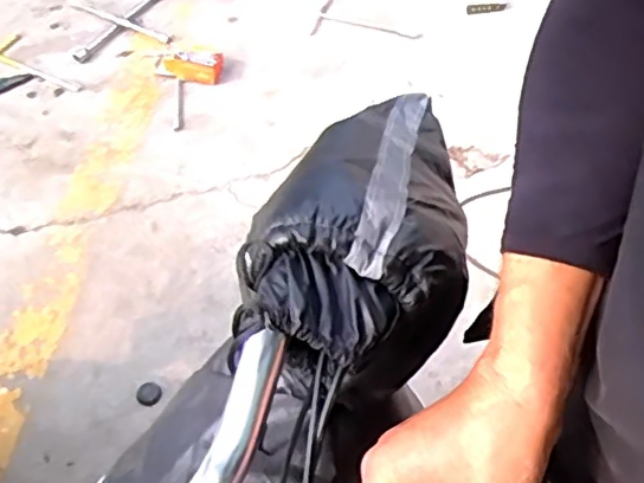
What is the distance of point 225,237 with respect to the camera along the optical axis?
4.918 feet

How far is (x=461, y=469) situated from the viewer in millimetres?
307

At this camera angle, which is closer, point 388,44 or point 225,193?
point 225,193

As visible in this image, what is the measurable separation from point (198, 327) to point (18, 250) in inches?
15.53

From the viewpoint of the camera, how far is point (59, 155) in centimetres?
155.2

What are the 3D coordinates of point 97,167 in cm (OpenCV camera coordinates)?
(-49.6, -16.4, 155.8)

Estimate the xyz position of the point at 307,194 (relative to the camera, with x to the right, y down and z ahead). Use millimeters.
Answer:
(-8, -27, 403)

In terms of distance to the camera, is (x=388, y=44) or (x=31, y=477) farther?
(x=388, y=44)

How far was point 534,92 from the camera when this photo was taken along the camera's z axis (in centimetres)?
35.8

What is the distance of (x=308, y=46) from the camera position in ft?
6.077

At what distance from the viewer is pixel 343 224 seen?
0.382 m

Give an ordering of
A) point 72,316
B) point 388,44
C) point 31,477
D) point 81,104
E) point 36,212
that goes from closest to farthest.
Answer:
point 31,477
point 72,316
point 36,212
point 81,104
point 388,44

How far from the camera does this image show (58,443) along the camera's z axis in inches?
48.94

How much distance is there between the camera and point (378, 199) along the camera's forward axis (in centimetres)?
40.2

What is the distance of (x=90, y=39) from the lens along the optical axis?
68.15 inches

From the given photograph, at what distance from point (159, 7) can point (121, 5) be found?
96mm

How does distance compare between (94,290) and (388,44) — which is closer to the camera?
(94,290)

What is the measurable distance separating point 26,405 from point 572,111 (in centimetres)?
120.3

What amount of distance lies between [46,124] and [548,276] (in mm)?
1494

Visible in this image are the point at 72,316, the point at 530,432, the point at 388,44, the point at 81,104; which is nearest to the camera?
the point at 530,432

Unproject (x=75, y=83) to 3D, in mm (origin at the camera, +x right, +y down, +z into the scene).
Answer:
(-579, -372, 1656)

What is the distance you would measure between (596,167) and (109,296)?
119.9 centimetres

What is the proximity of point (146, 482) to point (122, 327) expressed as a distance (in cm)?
87.5
